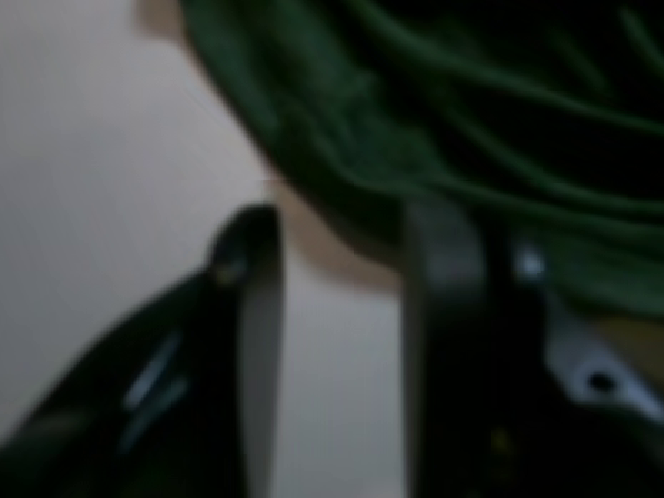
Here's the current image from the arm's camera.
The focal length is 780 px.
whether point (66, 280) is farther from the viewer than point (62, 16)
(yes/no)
no
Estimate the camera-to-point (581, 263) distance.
195mm
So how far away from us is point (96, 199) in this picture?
225mm
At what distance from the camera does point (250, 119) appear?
235mm
